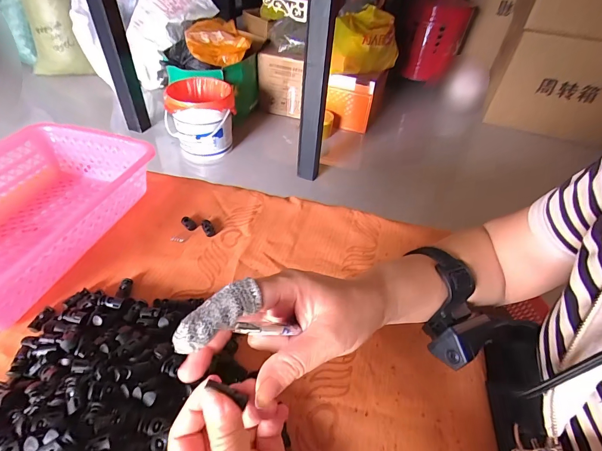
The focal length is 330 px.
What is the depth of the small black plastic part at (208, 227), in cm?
46.9
